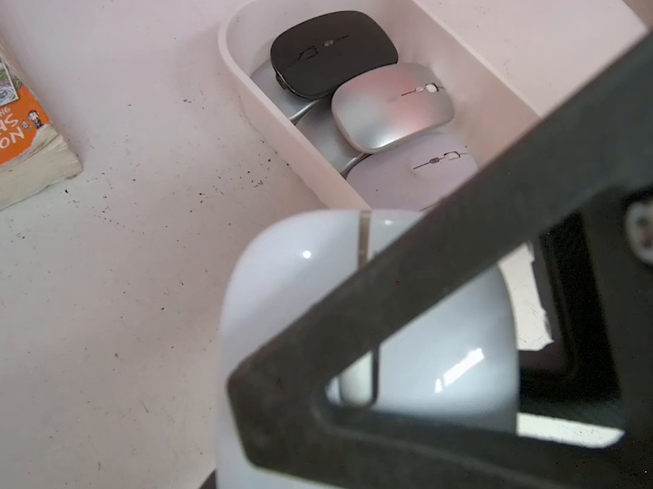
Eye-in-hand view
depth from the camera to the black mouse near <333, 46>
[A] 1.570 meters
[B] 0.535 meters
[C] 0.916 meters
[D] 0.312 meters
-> D
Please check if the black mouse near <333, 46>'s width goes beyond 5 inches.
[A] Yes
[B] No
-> B
